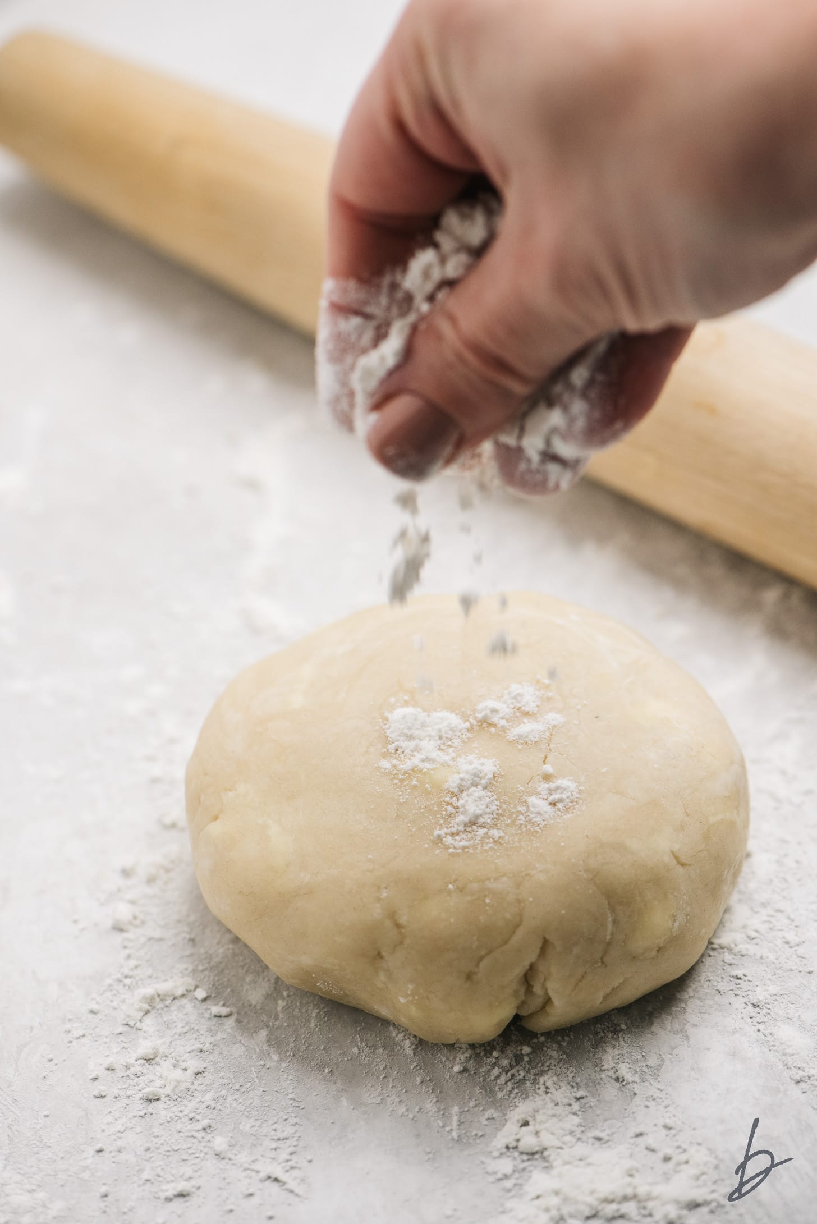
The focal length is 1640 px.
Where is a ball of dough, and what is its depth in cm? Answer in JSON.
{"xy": [471, 813], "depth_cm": 35.9}
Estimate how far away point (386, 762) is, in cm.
37.0
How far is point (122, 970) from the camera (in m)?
0.395
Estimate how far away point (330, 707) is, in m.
0.387
